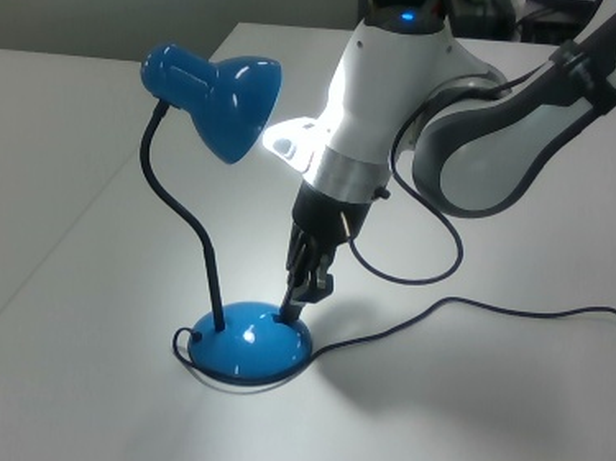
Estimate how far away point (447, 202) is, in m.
0.871
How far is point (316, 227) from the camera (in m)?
1.007
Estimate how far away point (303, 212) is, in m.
1.012
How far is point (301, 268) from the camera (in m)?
1.058
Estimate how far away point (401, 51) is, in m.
0.883
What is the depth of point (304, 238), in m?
1.065
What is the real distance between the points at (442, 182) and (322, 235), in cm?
17.4
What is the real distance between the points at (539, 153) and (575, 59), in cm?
8.1
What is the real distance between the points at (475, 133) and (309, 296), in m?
0.268
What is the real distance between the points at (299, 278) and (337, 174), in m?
0.147
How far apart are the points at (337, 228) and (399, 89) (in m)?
0.161
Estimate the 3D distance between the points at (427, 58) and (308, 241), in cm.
24.0
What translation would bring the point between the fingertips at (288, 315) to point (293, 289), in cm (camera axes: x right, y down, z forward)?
0.1, -2.9, -4.2
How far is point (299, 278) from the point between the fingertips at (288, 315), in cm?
6.8
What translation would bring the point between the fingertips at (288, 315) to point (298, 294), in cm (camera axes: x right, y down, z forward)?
0.3, -2.4, -6.7
